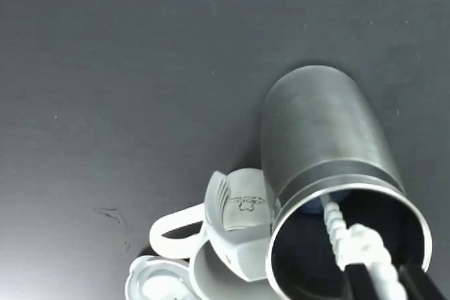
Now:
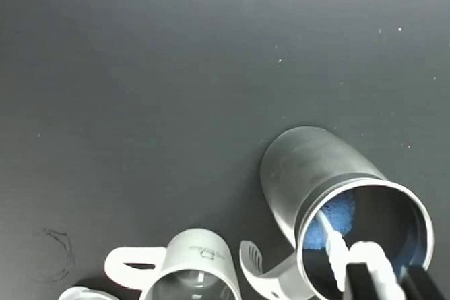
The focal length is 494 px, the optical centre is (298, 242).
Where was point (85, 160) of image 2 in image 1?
[110, 131]
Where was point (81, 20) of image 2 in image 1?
out of view
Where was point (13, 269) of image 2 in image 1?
[81, 250]
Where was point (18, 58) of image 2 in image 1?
[9, 40]
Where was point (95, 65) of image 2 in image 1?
[86, 26]
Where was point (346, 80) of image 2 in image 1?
out of view
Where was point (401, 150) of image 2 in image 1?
out of view
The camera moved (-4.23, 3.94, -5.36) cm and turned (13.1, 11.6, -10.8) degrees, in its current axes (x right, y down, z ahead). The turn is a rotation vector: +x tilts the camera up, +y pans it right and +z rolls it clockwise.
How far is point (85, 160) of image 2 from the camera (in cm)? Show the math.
Match in image 1: (110, 131)
Lens distortion: small
Corrected for the turn = (110, 131) rotated by (-13.1, -11.6, 10.8) degrees = (10, 195)
Disparity in x = 10 − 85 = -75 px
Pixels from centre = 10 − 298 = -288 px
Depth = (focal length × move right − pixels from centre × move ahead) / disparity = (494 × (-4.23) − (-288) × (-5.36)) / (-75) = (-2089.62 − 1543.68) / (-75) = -3633.3 / (-75) = 48.4 cm
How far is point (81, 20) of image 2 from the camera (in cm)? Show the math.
Match in image 1: out of view, so can't triangulate
Depth ≈ 44.1 cm
